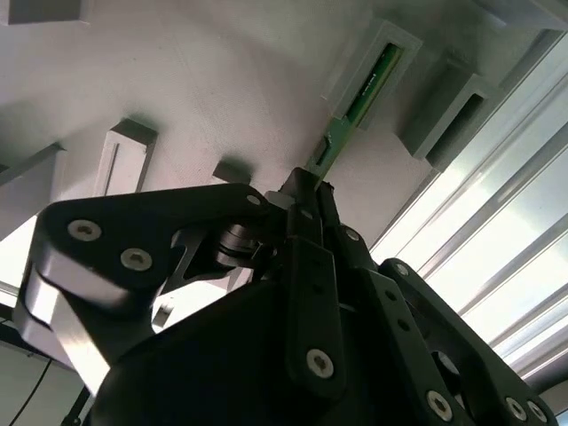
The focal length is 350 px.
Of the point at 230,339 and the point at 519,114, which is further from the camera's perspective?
the point at 519,114

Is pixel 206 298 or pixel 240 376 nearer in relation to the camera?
pixel 240 376

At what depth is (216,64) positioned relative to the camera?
14.2cm

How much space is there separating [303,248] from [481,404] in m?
0.058

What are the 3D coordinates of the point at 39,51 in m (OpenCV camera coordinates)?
(-0.100, -0.065, 0.143)

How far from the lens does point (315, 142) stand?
157 millimetres

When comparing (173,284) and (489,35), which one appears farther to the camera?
(489,35)

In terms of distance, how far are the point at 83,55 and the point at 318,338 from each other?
0.145m

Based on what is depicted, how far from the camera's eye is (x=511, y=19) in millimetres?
123

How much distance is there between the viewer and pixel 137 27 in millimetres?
136

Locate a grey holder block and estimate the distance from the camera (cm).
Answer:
(348, 74), 13.3 cm

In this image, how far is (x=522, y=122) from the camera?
15.5 cm

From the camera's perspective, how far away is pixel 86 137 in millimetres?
161

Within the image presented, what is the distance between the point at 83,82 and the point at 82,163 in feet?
0.129

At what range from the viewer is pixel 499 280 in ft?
0.667

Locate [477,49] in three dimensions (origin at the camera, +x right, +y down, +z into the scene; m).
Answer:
(0.077, -0.063, 0.137)

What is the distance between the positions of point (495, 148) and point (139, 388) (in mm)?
172

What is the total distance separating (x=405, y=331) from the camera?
0.083 m
